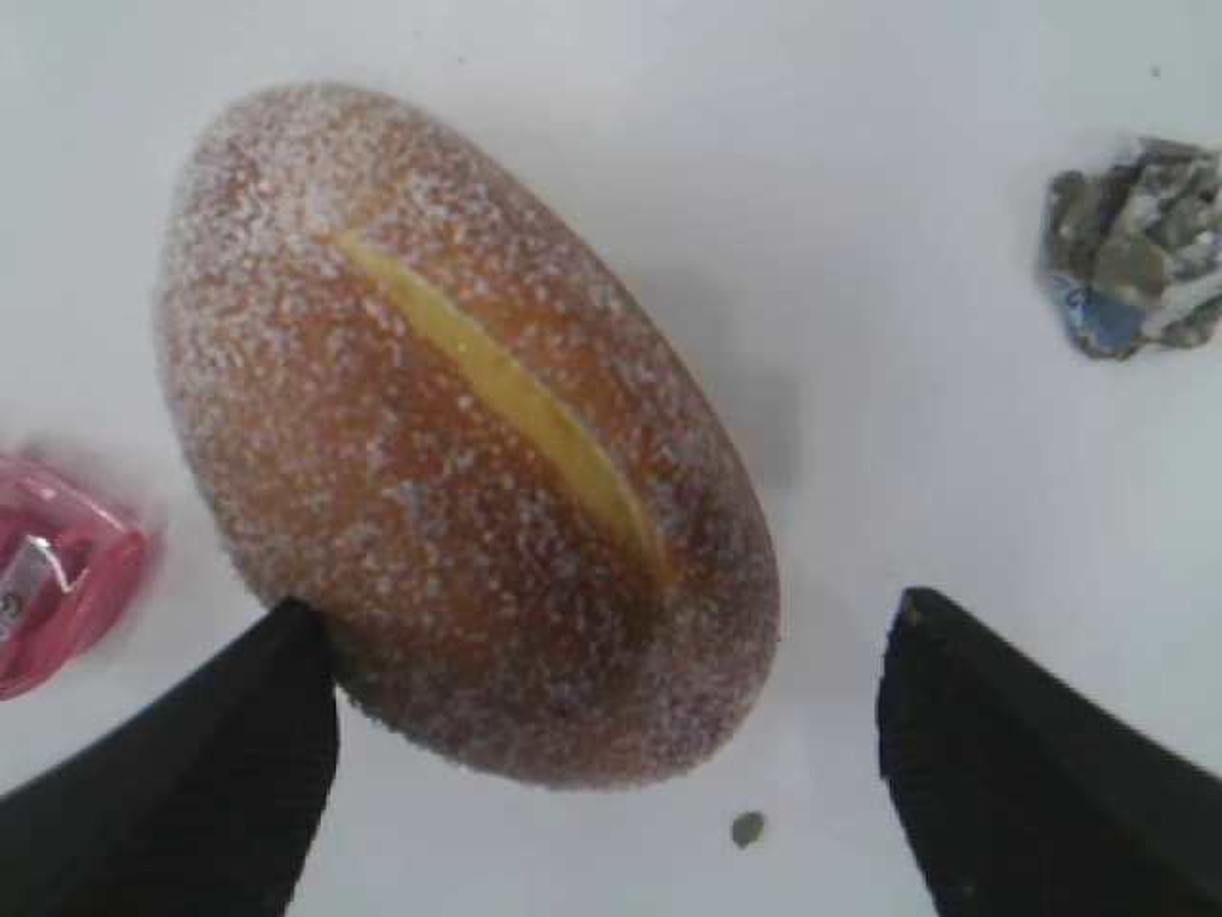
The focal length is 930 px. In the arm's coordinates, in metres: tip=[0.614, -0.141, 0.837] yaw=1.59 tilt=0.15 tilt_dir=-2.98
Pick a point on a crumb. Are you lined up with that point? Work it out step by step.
Crumb: pixel (745, 828)
Going straight down, the gripper lands at: (605, 619)
Gap right in the image ≈ 0.027 m
Gap up in the image ≈ -0.067 m
Image right, in the arm's axes = (cos(yaw), sin(yaw)) = (cos(1.59), sin(1.59)) = (-0.019, 1.000)
Image up, in the arm's axes = (-sin(yaw), cos(yaw)) = (-1.000, -0.019)
Move = gap right × image right + gap up × image up = 0.027 × (-0.019, 1.000) + (-0.067) × (-1.000, -0.019) = (0.066, 0.028) m
Target = tip + move = (0.614, -0.141) + (0.066, 0.028) = (0.680, -0.113) m
Distance to move = √(0.066² + 0.028²) = 0.072 m
Lined up (within 0.02 m)? 0.072 ≥ 0.02, so no
